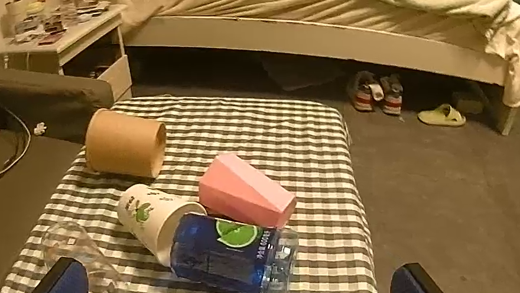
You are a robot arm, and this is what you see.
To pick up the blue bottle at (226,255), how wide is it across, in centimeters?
6.3 cm
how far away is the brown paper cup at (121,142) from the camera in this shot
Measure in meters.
0.430 m
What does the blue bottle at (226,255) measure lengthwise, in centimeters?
10.8 cm
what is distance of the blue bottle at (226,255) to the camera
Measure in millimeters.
308 mm
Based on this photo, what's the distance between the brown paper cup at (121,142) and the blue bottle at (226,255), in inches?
8.2 in
